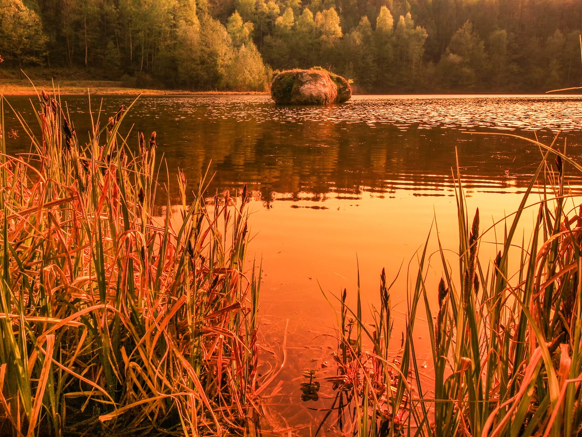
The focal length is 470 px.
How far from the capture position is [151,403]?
62.4 inches

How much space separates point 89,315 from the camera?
5.37 ft

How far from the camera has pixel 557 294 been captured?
3.94ft

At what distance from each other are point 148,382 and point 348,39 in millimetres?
72932

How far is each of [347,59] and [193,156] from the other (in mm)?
64965

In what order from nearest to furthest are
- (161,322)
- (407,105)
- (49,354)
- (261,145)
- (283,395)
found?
1. (49,354)
2. (161,322)
3. (283,395)
4. (261,145)
5. (407,105)

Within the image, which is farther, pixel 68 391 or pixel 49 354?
pixel 68 391

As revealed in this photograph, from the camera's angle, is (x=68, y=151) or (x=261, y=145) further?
(x=261, y=145)

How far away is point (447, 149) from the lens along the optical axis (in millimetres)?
9724

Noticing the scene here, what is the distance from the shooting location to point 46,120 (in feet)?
5.74

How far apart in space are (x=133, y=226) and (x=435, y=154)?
8365 mm

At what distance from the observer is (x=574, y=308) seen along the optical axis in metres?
1.01

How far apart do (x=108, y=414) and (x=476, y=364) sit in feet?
3.54

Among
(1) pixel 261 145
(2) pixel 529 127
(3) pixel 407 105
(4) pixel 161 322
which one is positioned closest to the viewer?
(4) pixel 161 322

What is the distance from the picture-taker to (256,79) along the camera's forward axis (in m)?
46.8

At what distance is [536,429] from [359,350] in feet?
2.86

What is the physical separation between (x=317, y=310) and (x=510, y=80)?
7640 centimetres

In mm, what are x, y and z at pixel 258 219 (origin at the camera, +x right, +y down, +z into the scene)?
(-301, 11, 4375)

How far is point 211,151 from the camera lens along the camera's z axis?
9255mm

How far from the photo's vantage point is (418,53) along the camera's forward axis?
232ft

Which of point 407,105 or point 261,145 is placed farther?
point 407,105

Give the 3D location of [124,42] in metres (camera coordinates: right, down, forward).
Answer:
(-21.70, -22.87, 60.75)

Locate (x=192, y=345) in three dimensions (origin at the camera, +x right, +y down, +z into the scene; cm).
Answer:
(-32, 42, 154)
